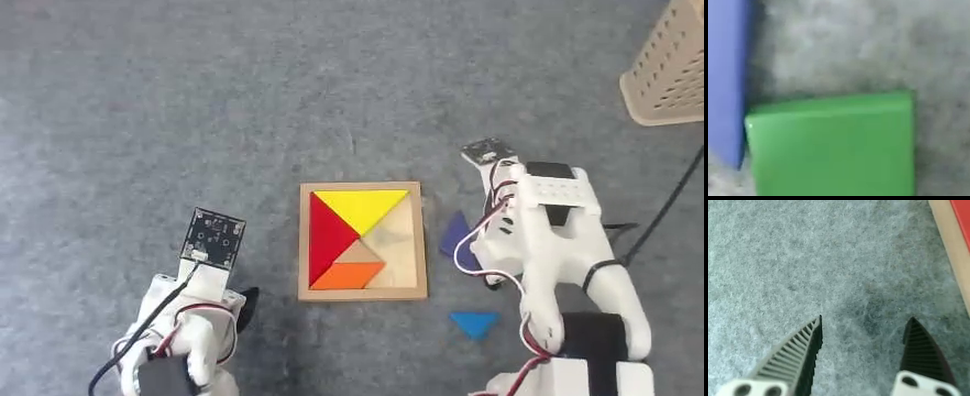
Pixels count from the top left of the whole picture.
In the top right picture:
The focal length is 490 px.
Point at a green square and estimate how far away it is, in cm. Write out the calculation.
Position in the image: (831, 165)
Edges: (753, 177), (914, 162)
Apparent size = √((914 − 753)² + (177 − 162)²) = 162 px
Real size ≈ 3.4 cm
Depth = focal length × real size ÷ apparent size = 490 × 3.4 ÷ 162 = 10.3 cm
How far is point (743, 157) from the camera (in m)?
0.112
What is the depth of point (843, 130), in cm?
10.0
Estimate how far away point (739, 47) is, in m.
0.095
